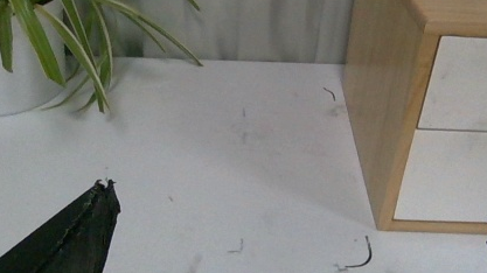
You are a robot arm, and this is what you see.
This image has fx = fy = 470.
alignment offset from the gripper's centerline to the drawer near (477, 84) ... 16 cm right / 10 cm down
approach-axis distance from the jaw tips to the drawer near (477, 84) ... 22 cm
